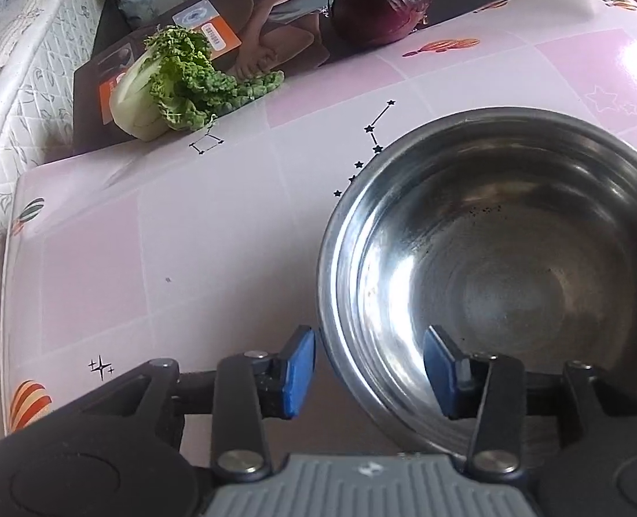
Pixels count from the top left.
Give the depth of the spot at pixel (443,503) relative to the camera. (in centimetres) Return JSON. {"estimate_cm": 5.1}
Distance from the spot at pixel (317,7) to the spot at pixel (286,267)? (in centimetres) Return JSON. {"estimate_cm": 37.1}
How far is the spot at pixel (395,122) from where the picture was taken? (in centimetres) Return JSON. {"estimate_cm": 26.0}
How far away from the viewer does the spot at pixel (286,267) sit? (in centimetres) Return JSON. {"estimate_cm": 23.4}
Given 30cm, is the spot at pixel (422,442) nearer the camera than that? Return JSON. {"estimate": true}
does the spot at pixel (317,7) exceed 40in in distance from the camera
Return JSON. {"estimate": false}
